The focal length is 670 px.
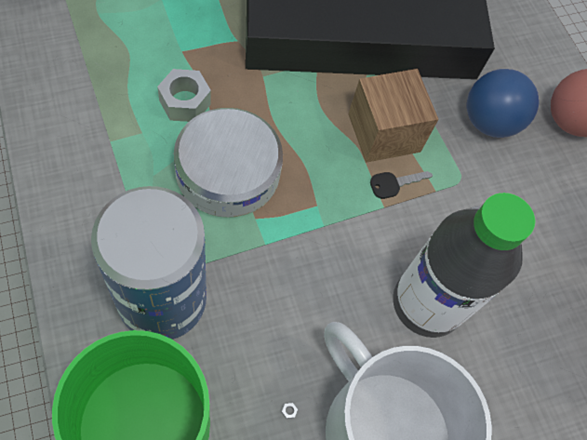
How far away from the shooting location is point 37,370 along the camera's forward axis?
1.125m

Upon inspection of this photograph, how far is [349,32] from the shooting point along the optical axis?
1.851 feet

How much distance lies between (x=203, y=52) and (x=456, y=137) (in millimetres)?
235

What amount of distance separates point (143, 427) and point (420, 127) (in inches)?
12.03

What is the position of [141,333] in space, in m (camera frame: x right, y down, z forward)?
(-0.092, 0.069, 0.402)

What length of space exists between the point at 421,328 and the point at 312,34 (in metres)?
0.255

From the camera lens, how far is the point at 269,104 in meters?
0.578

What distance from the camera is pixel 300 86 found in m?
0.589

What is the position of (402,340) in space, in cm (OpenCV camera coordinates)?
(8.1, 9.0, 50.2)

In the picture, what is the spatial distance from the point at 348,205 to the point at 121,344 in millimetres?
220

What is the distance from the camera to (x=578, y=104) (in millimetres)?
557

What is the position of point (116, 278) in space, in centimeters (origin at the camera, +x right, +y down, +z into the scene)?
(-10.0, 3.3, 37.3)

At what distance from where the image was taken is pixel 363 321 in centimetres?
50.5

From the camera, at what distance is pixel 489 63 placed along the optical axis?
2.047ft

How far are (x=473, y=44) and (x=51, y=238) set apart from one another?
1.248ft

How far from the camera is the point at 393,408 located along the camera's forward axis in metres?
0.476

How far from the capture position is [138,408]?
45.6 centimetres

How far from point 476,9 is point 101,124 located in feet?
1.107
